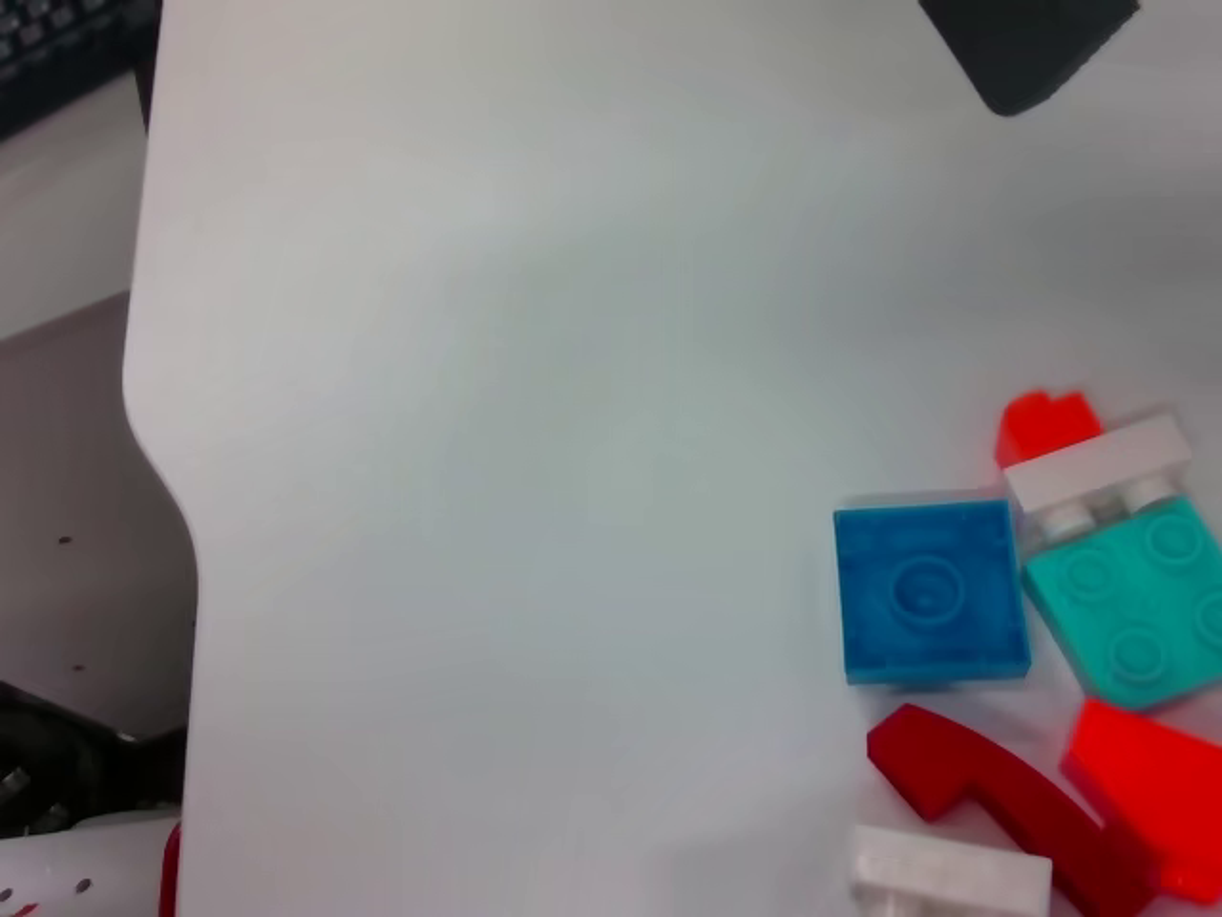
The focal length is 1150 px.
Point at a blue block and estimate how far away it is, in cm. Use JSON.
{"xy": [932, 591], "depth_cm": 21.2}
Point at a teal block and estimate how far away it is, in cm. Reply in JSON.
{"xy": [1129, 608], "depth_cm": 20.4}
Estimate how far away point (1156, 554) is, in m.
0.207
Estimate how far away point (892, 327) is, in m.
0.249
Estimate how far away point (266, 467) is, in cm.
26.7
